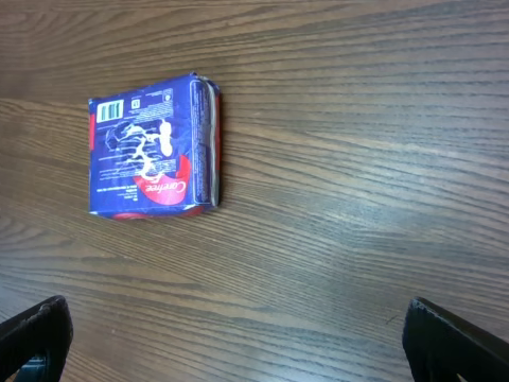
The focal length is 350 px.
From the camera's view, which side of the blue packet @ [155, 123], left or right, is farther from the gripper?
Left.
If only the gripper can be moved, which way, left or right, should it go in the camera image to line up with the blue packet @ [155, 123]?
Left.
